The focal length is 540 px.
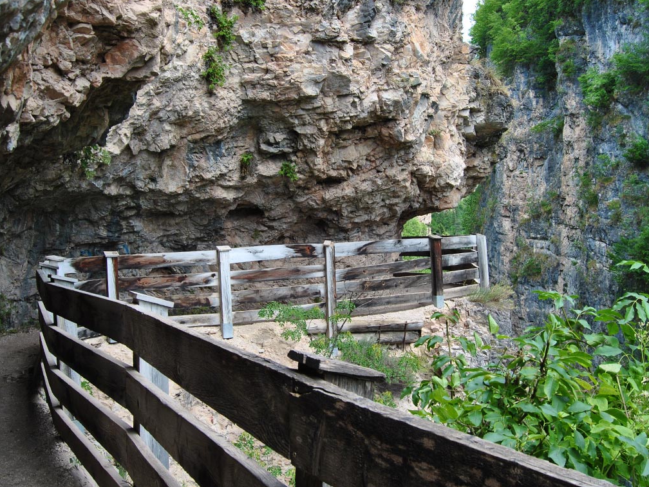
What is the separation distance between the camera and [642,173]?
3077cm

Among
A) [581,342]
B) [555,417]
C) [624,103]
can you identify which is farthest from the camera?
[624,103]

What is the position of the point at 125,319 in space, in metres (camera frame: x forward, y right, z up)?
(2.39, -0.88, -0.34)

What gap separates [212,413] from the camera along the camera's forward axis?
5.94m

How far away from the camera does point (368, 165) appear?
38.3 feet

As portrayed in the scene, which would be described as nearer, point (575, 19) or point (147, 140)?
point (147, 140)

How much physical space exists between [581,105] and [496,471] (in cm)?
3989

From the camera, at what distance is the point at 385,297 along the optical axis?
8075 millimetres

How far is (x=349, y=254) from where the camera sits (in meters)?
7.77

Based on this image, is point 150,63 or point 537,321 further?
point 537,321

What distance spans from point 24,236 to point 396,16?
8.33 meters

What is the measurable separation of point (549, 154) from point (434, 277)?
3452cm

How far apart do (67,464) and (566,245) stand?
3650 centimetres

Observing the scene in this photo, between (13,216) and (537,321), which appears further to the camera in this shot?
(537,321)

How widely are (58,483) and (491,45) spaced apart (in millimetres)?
50399

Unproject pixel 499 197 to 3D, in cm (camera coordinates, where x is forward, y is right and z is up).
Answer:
(4149, 1345, 353)

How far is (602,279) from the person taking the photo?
31.3 m

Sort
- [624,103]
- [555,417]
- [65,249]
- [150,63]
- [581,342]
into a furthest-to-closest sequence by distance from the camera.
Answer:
1. [624,103]
2. [65,249]
3. [150,63]
4. [581,342]
5. [555,417]

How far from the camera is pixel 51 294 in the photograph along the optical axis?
12.7 feet

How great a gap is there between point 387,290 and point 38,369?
17.4ft

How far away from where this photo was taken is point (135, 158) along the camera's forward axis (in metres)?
9.41

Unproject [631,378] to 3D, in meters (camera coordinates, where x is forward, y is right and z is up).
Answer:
(1.77, 1.00, -0.44)

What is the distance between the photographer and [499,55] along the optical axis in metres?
43.2
